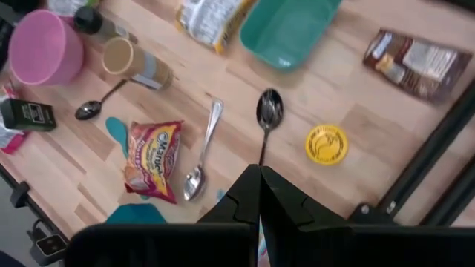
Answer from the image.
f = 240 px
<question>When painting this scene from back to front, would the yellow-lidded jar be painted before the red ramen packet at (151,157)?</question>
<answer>No</answer>
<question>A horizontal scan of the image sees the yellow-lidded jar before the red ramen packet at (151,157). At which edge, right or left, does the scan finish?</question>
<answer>Left</answer>
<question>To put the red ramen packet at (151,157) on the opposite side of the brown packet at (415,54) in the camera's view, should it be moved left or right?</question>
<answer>Right</answer>
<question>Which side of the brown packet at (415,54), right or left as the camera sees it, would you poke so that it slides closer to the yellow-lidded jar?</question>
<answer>Right</answer>
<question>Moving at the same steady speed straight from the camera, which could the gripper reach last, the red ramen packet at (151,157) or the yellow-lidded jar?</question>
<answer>The red ramen packet</answer>
